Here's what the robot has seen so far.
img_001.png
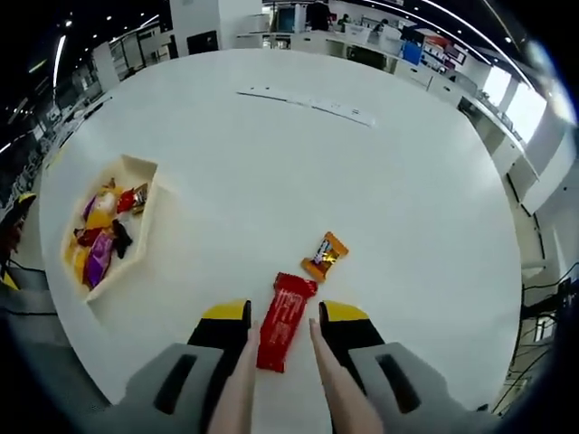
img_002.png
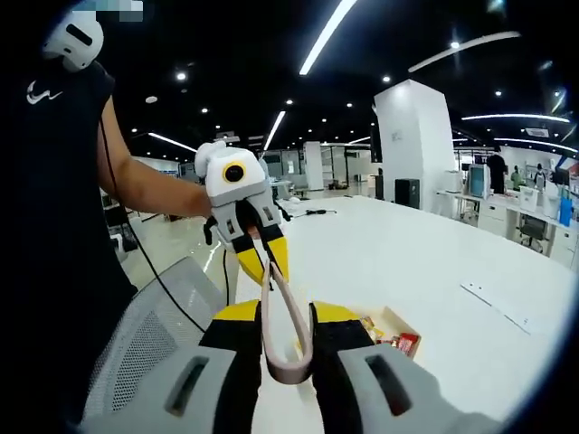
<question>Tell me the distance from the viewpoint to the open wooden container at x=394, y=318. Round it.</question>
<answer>28 cm</answer>
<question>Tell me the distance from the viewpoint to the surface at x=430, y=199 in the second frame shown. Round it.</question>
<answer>231 cm</answer>
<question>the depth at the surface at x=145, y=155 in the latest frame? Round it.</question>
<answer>463 cm</answer>
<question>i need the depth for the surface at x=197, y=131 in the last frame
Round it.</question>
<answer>444 cm</answer>
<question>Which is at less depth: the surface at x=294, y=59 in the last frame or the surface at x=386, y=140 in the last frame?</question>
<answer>the surface at x=294, y=59 in the last frame</answer>
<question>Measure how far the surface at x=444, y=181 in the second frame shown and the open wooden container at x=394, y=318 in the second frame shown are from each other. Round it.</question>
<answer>279 cm</answer>
